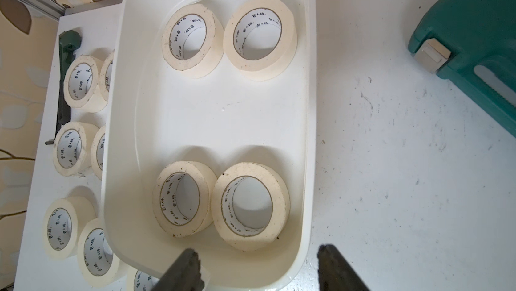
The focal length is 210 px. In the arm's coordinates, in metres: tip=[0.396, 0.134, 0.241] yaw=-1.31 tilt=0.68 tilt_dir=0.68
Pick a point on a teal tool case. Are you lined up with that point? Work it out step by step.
Teal tool case: pixel (498, 42)
Where the gripper would land if lowered straight down: (303, 203)
Offset right in the picture: about 0.211 m
Offset up in the picture: about 0.167 m
Picture right, in the arm's axes = (cos(yaw), sin(yaw)) = (cos(-1.31), sin(-1.31)) = (0.258, -0.966)
Picture up, in the arm's axes = (-sin(yaw), cos(yaw)) = (0.966, 0.258)
Move = offset right * picture right + offset up * picture up = 0.211 * (0.258, -0.966) + 0.167 * (0.966, 0.258) = (0.216, -0.161) m
New position = tip + move = (0.396, 0.134) + (0.216, -0.161) = (0.612, -0.027) m
Length of the move = sqrt(0.216^2 + (-0.161)^2) = 0.269 m
Lined up (within 0.02 m)? 0.269 >= 0.02, so no
